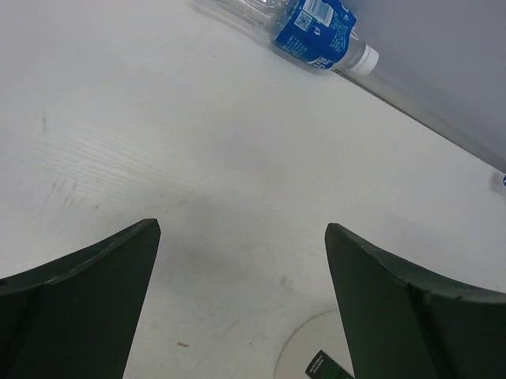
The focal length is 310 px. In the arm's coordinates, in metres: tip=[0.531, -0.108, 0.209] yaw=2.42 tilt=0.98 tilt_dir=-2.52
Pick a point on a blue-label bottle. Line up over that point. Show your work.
Blue-label bottle: pixel (312, 28)
Spot straight below the gripper: (190, 218)
Offset right in the image ~ 0.106 m
Offset up in the image ~ 0.191 m
Image right, in the arm's axes = (cos(yaw), sin(yaw)) = (cos(2.42), sin(2.42)) = (-0.751, 0.661)
Image up, in the arm's axes = (-sin(yaw), cos(yaw)) = (-0.661, -0.751)
Move = offset right * image right + offset up * image up = 0.106 * (-0.751, 0.661) + 0.191 * (-0.661, -0.751) = (-0.206, -0.073) m
New position = tip + move = (0.531, -0.108) + (-0.206, -0.073) = (0.325, -0.181) m
Distance to move = sqrt((-0.206)**2 + (-0.073)**2) = 0.219 m
Already lined up (within 0.02 m)? 0.219 >= 0.02, so no
